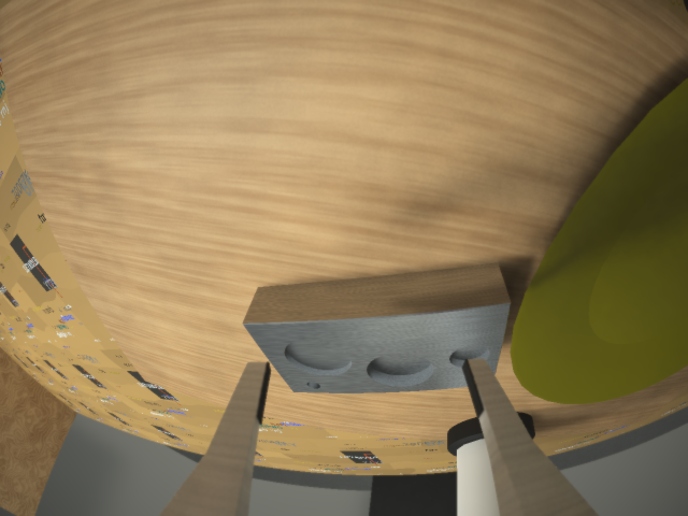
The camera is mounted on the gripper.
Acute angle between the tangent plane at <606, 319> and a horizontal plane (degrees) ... 0°
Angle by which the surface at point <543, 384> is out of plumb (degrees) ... 67°
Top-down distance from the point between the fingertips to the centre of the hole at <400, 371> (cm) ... 5.8 cm
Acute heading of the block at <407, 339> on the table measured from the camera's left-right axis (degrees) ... 14°
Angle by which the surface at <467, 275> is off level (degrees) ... 90°
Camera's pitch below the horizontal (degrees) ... 50°
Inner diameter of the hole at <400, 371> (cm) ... 3.5 cm
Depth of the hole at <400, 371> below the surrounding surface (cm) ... 0.7 cm
